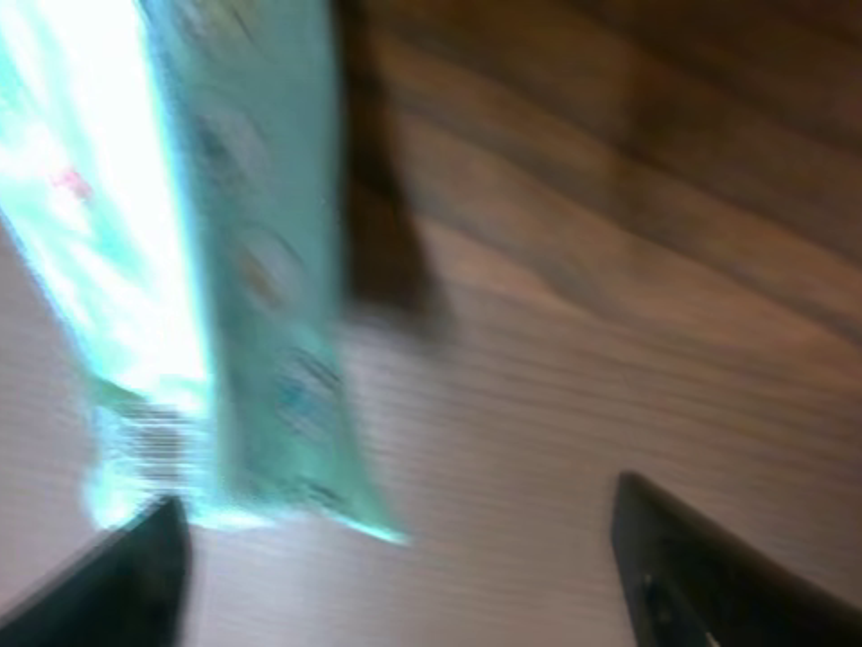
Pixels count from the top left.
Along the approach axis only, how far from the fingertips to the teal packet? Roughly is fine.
10 mm more.
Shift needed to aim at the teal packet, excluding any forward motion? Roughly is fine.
Needs 33 mm left and 64 mm up to point at the teal packet.
